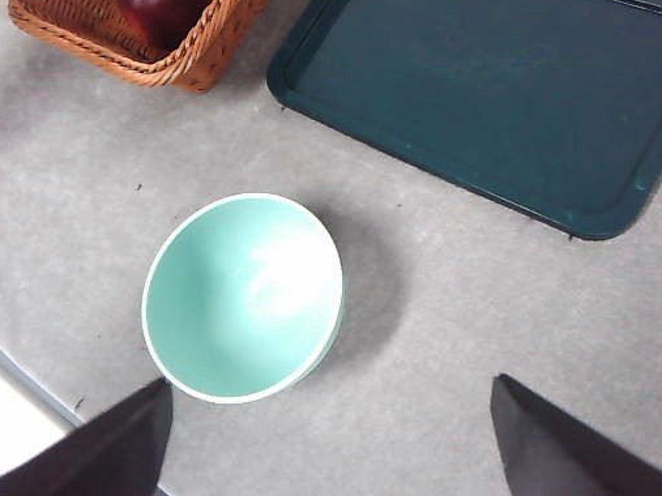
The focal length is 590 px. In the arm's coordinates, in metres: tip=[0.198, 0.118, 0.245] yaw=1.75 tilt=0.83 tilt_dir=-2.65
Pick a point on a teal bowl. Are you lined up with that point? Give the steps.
Teal bowl: pixel (244, 298)
Going straight down, the gripper lands at: (460, 464)
Gap right in the image ≈ -0.131 m
Gap up in the image ≈ 0.104 m
Image right, in the arm's axes = (cos(yaw), sin(yaw)) = (cos(1.75), sin(1.75)) = (-0.178, 0.984)
Image up, in the arm's axes = (-sin(yaw), cos(yaw)) = (-0.984, -0.178)
Move = gap right × image right + gap up × image up = -0.131 × (-0.178, 0.984) + 0.104 × (-0.984, -0.178) = (-0.079, -0.147) m
New position = tip + move = (0.198, 0.118) + (-0.079, -0.147) = (0.119, -0.029) m
Length of the move = √((-0.079)² + (-0.147)²) = 0.167 m
Lined up (within 0.02 m)? 0.167 ≥ 0.02, so no
